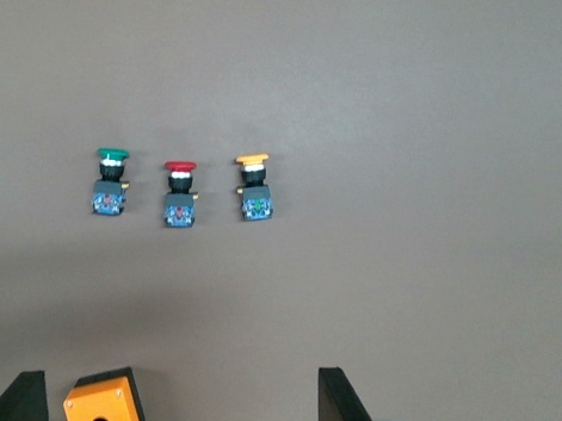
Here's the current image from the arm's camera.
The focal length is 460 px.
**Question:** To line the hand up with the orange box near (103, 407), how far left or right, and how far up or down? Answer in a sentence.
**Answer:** It needs 0.112m left and 0.210m down.

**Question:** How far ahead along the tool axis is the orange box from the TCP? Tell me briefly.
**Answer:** Approximately 0.346m.

